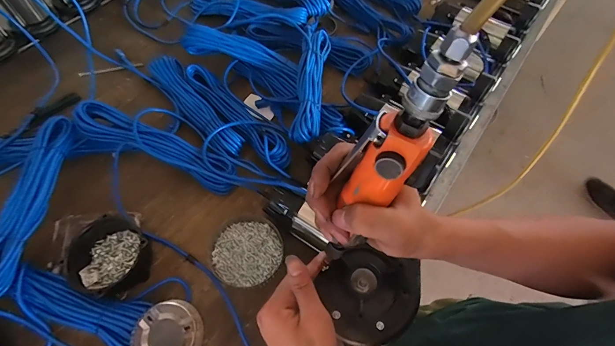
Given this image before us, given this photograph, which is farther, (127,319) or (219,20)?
(219,20)

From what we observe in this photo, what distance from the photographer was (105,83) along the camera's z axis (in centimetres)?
85.4

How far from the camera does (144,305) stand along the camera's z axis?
57.0cm

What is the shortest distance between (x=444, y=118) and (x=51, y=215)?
32.75 inches

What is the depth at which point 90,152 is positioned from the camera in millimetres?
713

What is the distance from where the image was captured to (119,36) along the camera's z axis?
0.941 m

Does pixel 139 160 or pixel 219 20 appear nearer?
pixel 139 160

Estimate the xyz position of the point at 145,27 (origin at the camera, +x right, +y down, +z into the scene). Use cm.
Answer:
(-46.1, -41.6, 95.2)

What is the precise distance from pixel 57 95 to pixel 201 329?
0.682 meters

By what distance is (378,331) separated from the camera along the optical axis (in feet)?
1.177

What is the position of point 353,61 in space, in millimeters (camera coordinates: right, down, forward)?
(122, -291, 876)

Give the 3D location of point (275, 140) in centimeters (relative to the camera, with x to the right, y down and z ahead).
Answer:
(-6.9, -7.0, 71.7)

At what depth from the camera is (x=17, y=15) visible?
863mm

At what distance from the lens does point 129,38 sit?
3.077 feet

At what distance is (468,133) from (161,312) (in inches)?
29.54

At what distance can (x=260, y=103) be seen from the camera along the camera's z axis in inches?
31.36

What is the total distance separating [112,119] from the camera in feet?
2.257

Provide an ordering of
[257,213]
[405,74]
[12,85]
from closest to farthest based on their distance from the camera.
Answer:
[257,213] < [405,74] < [12,85]

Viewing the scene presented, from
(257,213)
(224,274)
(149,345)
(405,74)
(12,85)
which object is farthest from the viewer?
(12,85)

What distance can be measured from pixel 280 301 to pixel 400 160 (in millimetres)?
195

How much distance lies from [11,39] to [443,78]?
114.0 cm

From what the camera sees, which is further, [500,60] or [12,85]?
[12,85]

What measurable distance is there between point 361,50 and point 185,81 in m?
0.455
